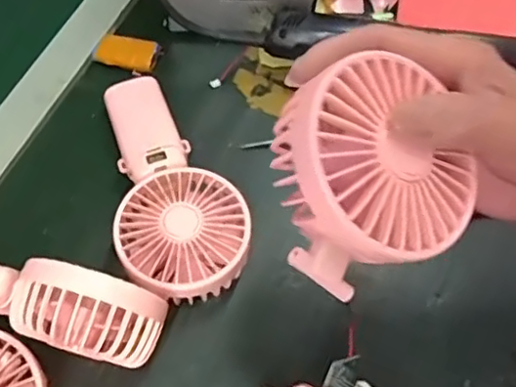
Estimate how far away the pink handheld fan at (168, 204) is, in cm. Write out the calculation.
Edge pixels: (155, 79), (169, 300)
Physical size: about 16.1 cm
Size in the image = sqrt((169 - 155)^2 + (300 - 79)^2) = 221 px
Focal length: about 590 px
Depth = focal length * physical size / size in the image = 590 * 16.1 / 221 = 43.0 cm
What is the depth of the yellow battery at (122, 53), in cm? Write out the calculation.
Edge pixels: (96, 46), (156, 60)
Physical size: about 5.3 cm
Size in the image = sqrt((156 - 96)^2 + (60 - 46)^2) = 62 px
Depth = focal length * physical size / size in the image = 590 * 5.3 / 62 = 50.4 cm
